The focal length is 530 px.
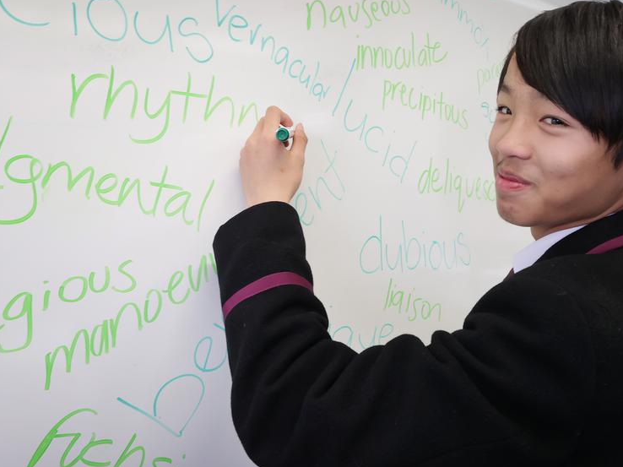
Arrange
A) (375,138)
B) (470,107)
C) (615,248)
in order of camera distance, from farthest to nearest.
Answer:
(470,107) > (375,138) > (615,248)

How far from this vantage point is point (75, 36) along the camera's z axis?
0.53 meters

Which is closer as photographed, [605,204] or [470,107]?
[605,204]

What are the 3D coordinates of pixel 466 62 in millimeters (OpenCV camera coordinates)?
(299, -331, 1017)

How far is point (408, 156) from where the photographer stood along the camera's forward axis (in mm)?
909

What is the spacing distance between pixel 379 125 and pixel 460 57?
0.92ft

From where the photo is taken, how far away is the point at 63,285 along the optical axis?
54 cm

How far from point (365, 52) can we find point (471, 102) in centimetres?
31

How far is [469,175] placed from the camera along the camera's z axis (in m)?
1.04

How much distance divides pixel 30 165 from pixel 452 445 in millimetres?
458

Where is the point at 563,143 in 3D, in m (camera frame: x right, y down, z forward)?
(0.25, -0.09, 0.54)

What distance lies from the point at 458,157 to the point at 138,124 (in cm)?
64

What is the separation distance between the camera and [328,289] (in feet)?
2.63

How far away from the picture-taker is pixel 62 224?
1.77 feet

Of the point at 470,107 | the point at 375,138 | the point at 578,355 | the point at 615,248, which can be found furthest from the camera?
the point at 470,107

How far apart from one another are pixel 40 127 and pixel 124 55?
120 mm

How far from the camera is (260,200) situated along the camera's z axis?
0.62 meters

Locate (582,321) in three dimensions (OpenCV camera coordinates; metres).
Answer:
(0.21, 0.07, 0.42)

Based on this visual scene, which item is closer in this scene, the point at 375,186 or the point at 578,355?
the point at 578,355

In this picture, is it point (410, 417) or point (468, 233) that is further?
point (468, 233)

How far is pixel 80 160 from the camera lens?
0.54 meters

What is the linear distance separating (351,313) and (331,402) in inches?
15.8

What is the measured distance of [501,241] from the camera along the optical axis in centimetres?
115
